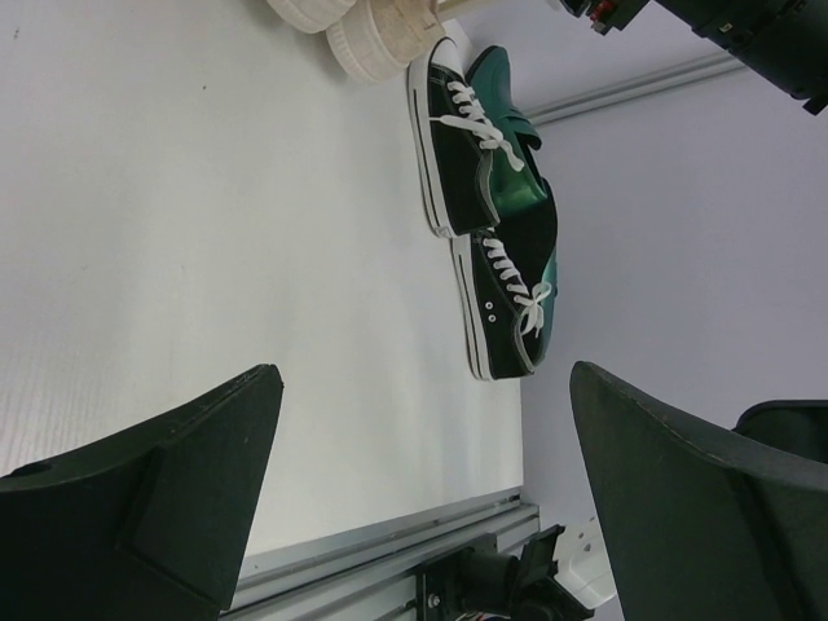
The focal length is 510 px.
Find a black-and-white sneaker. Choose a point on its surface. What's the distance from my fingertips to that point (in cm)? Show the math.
Where the fingertips would meet: pixel (423, 376), depth ~ 14.9 cm
Black-and-white sneaker: pixel (458, 141), depth ~ 60.0 cm
Ahead = object depth - fingertip depth = 60.0 - 14.9 = 45.1 cm
Right of the fingertips ~ 4.4 cm
Down from the fingertips ~ -22.1 cm
Distance = sqrt(ahead**2 + right**2 + down**2) = sqrt(45.1**2 + 4.4**2 + (-22.1)**2) = 50.4 cm
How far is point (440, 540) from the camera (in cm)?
57.1
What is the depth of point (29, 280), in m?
0.24
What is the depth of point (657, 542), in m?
0.09
